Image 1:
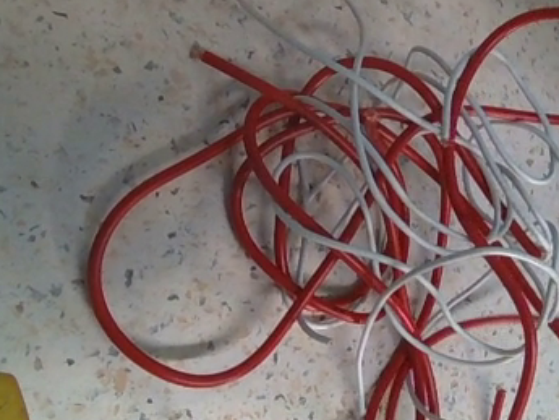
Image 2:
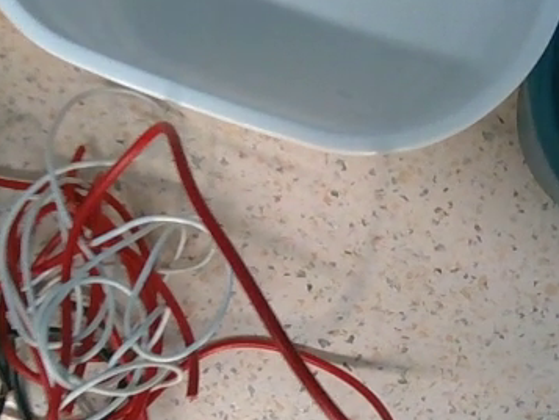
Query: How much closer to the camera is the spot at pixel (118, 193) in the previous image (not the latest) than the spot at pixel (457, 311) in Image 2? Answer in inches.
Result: 2.3 inches
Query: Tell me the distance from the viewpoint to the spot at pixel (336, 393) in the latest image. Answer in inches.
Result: 8.7 inches
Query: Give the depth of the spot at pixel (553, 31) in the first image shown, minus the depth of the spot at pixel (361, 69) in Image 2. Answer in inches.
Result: 1.7 inches
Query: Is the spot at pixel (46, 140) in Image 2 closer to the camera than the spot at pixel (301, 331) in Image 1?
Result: no
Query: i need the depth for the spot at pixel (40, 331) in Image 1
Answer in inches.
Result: 5.8 inches
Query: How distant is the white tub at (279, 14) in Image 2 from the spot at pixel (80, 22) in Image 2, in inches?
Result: 2.7 inches
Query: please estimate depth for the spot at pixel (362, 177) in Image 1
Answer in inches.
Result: 7.8 inches
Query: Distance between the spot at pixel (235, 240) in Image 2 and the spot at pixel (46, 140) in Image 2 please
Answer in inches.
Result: 3.2 inches
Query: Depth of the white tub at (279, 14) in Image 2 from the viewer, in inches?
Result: 8.8 inches
